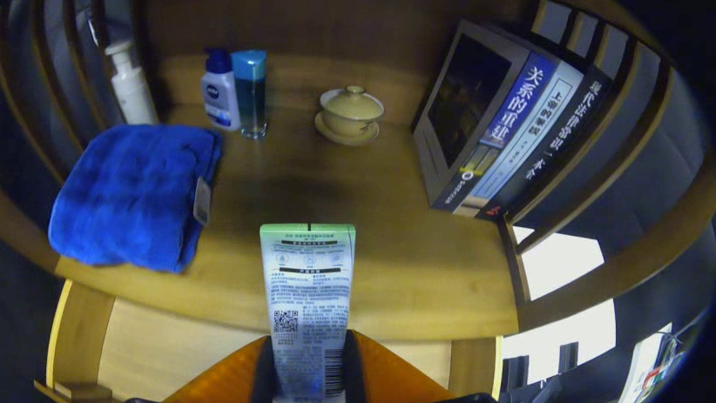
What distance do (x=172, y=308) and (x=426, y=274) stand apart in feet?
0.857

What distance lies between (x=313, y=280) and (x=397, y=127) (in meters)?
0.397

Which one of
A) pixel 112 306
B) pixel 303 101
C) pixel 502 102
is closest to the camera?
pixel 502 102

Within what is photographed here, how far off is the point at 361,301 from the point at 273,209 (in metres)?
0.147

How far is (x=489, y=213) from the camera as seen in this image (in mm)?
347

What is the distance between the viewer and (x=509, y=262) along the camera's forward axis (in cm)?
32.3

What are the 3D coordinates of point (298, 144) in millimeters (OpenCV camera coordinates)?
(-79, -91, 378)

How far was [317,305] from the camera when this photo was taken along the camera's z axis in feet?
0.375

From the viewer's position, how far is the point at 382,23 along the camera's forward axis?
30.9cm

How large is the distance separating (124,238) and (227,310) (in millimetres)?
124

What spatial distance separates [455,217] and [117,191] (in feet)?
1.271

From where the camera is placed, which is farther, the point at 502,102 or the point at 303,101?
the point at 303,101

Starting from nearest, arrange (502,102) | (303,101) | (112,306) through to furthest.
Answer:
(502,102) < (112,306) < (303,101)

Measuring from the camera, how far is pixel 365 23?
310 mm

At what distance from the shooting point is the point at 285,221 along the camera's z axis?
0.295 meters

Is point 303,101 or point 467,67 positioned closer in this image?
point 467,67

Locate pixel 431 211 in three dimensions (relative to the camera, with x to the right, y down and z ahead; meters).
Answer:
(0.093, 0.013, 0.350)

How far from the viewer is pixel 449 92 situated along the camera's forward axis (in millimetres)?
320

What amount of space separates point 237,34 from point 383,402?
45.4cm

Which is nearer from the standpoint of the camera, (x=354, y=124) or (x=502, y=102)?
(x=502, y=102)

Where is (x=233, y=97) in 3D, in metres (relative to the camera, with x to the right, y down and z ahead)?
(-0.148, -0.155, 0.313)

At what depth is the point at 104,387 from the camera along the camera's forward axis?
0.184 m

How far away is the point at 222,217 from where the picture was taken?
0.919ft
